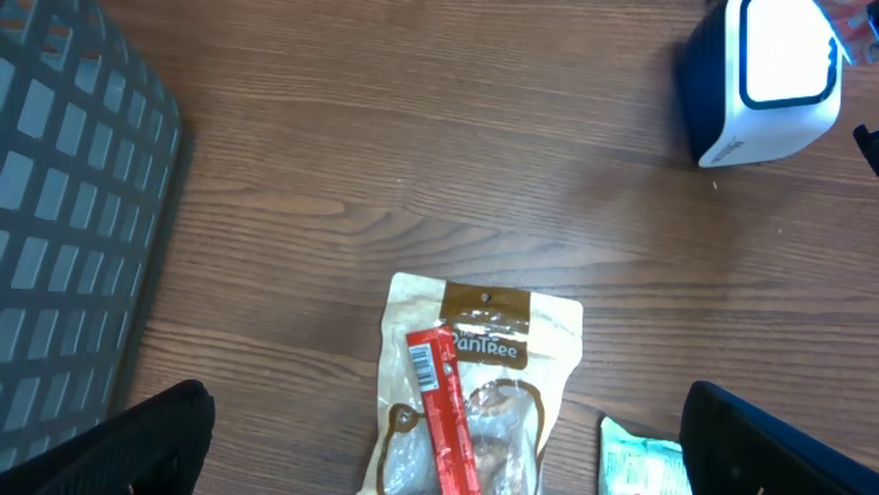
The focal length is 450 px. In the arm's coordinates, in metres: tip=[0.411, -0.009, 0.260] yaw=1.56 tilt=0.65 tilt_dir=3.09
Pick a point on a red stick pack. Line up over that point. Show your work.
Red stick pack: pixel (431, 343)
Going straight down, the gripper lands at: (429, 358)
Offset right in the picture ~ 0.002 m
Offset up in the picture ~ 0.011 m
Picture right, in the arm's axes = (cos(yaw), sin(yaw)) = (cos(1.56), sin(1.56)) = (0.011, 1.000)
Picture up, in the arm's axes = (-sin(yaw), cos(yaw)) = (-1.000, 0.011)
Move = offset right * picture right + offset up * picture up = 0.002 * (0.011, 1.000) + 0.011 * (-1.000, 0.011) = (-0.011, 0.002) m
New position = tip + move = (0.411, -0.009) + (-0.011, 0.002) = (0.400, -0.007) m
Distance to move = sqrt((-0.011)**2 + 0.002**2) = 0.011 m
Lined up before moving (within 0.02 m)? 0.011 < 0.02, so yes
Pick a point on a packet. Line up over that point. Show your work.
Packet: pixel (517, 327)
Going straight down, the gripper lands at: (429, 358)
Offset right in the picture ~ 0.067 m
Offset up in the picture ~ 0.023 m
Picture right, in the arm's axes = (cos(yaw), sin(yaw)) = (cos(1.56), sin(1.56)) = (0.011, 1.000)
Picture up, in the arm's axes = (-sin(yaw), cos(yaw)) = (-1.000, 0.011)
Move = offset right * picture right + offset up * picture up = 0.067 * (0.011, 1.000) + 0.023 * (-1.000, 0.011) = (-0.022, 0.067) m
New position = tip + move = (0.411, -0.009) + (-0.022, 0.067) = (0.389, 0.058) m
Distance to move = sqrt((-0.022)**2 + 0.067**2) = 0.071 m
Lined up before moving (within 0.02 m)? 0.071 >= 0.02, so no
